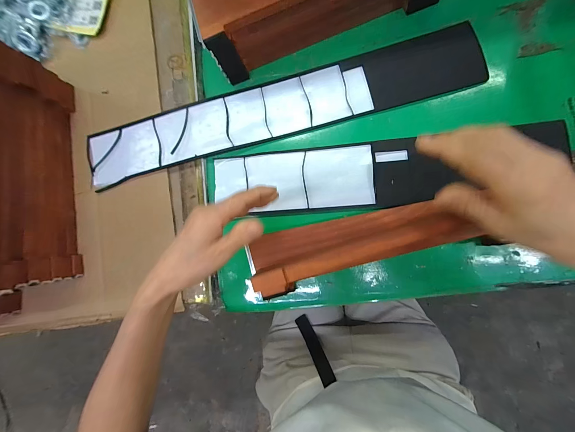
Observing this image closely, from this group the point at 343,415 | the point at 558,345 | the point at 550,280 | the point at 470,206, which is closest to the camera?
the point at 470,206

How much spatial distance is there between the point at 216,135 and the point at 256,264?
8.96 inches

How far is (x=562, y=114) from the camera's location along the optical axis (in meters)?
0.34

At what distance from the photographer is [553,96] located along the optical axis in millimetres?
347

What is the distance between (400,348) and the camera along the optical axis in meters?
0.46

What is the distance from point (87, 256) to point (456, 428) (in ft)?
1.76

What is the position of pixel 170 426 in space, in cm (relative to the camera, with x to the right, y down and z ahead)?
(-50.1, 89.9, 107.1)

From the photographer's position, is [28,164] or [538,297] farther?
[538,297]

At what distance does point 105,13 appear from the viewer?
0.47 metres

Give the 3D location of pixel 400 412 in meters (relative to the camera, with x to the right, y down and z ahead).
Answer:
(0.099, 0.172, 0.218)

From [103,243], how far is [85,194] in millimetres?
93

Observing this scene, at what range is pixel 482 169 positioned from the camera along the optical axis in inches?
6.71

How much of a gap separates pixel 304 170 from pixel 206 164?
0.16m

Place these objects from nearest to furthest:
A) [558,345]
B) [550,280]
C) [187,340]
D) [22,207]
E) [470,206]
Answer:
1. [470,206]
2. [550,280]
3. [22,207]
4. [558,345]
5. [187,340]

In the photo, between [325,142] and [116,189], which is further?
[116,189]

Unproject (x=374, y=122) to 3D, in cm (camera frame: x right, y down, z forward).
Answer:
(13.2, -14.1, 37.9)

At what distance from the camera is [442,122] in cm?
36.1

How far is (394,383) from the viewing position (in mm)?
289

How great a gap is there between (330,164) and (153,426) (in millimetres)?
1369

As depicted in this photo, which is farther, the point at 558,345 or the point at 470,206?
the point at 558,345

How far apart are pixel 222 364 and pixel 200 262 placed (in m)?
1.06

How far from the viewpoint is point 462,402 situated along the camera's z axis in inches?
14.26

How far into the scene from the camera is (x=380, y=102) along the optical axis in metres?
0.38
